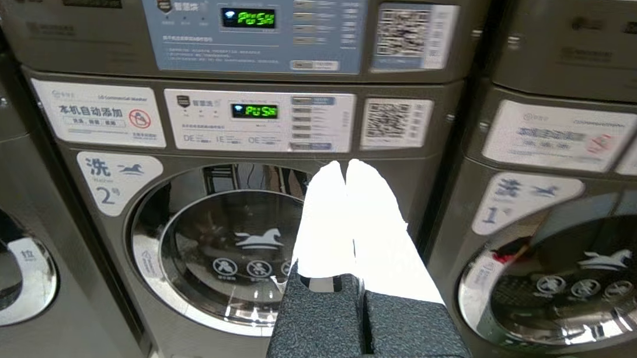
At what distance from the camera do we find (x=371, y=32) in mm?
510

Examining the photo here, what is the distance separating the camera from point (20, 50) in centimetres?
52.4

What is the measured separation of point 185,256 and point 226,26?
0.50 metres

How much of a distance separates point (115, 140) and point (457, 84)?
0.54 meters

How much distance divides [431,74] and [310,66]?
175 mm

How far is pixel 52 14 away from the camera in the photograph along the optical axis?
0.49 meters

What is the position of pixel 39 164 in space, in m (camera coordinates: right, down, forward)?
(-0.504, -0.025, 0.680)

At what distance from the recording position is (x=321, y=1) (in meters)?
0.48

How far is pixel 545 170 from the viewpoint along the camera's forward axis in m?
0.62

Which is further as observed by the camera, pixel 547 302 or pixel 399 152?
pixel 547 302

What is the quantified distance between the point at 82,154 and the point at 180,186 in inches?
6.46

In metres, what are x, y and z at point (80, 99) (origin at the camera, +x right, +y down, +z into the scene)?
(-0.354, -0.118, 0.564)

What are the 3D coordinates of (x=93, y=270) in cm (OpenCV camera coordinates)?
(-52.4, 21.3, 87.1)

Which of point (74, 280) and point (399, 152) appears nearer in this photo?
point (399, 152)

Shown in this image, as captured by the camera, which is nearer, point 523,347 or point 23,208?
point 23,208

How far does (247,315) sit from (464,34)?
75.4cm

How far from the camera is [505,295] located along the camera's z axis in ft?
2.74

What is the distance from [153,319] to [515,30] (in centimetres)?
98.2

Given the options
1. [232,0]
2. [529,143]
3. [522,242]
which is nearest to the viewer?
[232,0]

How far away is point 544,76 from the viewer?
530 millimetres

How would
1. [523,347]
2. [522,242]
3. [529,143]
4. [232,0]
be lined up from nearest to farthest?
1. [232,0]
2. [529,143]
3. [522,242]
4. [523,347]

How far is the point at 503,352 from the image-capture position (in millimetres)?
960

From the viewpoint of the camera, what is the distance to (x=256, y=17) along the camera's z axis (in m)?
0.49
